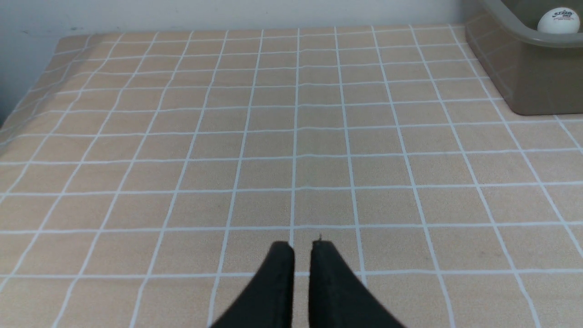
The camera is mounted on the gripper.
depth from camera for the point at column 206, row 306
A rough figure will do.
25 centimetres
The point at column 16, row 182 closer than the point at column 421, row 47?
Yes
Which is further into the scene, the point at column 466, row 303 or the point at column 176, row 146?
The point at column 176, row 146
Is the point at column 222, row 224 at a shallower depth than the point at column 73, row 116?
Yes
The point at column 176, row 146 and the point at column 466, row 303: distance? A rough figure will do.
25 centimetres
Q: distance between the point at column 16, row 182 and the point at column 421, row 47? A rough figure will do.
43 centimetres
